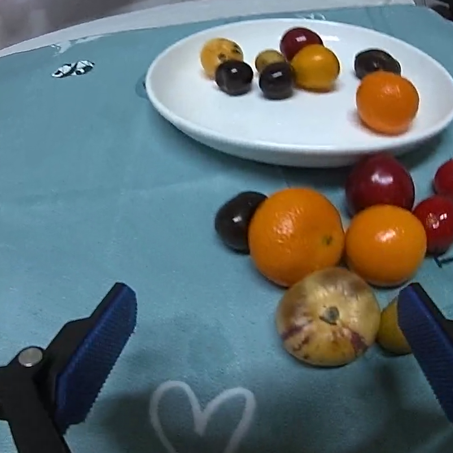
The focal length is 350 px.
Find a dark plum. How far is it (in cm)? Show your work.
Location: (238, 221)
Edges: (227, 248), (245, 191)
Size in the image = √((245 - 227)² + (248 - 191)²) = 60 px
Physical size ≈ 2.9 cm
Depth = focal length × physical size / size in the image = 350 × 2.9 / 60 = 16.9 cm
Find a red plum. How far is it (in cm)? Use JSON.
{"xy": [300, 41], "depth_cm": 29.6}
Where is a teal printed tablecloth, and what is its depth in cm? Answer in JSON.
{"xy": [40, 198], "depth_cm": 20.1}
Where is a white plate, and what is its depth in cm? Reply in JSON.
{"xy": [209, 113], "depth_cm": 26.0}
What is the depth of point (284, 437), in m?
0.108
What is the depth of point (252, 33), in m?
0.350
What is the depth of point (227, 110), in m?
0.265
